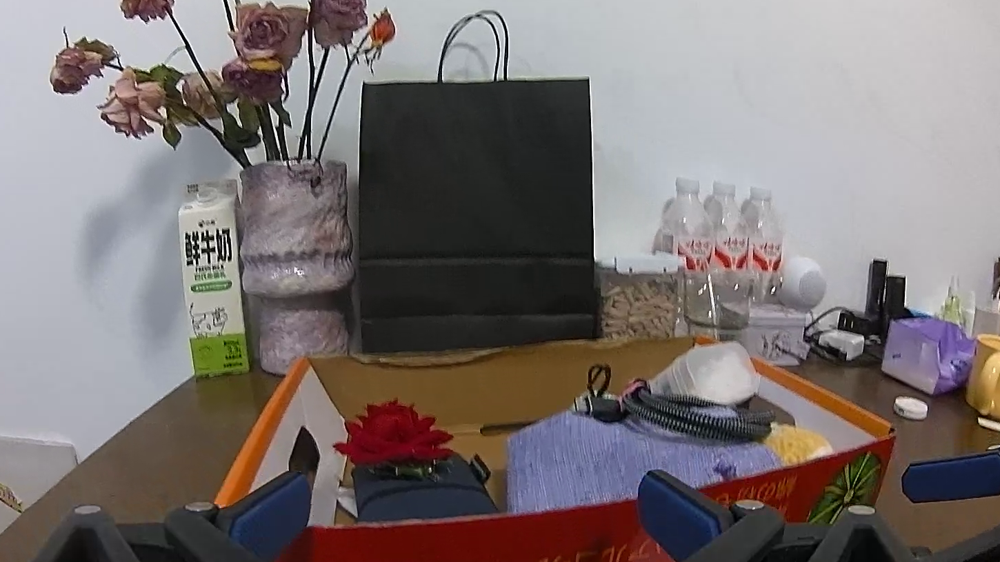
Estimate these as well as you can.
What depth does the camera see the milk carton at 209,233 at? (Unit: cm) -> Looks like 53.5 cm.
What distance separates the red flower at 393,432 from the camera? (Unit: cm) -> I'd estimate 25.4 cm.
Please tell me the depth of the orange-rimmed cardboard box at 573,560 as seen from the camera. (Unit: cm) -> Approximately 18.1 cm.
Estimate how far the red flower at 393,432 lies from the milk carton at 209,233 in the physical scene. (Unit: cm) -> About 42.8 cm.
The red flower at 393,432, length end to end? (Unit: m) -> It measures roughly 0.049 m.
